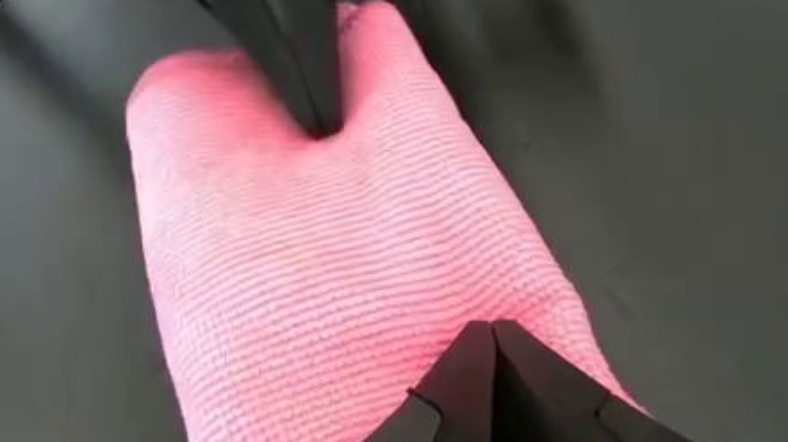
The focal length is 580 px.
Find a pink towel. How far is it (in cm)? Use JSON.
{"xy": [344, 243], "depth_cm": 12.4}
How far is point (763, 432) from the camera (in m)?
0.102
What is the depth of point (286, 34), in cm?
13.6
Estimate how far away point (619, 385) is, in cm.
11.1
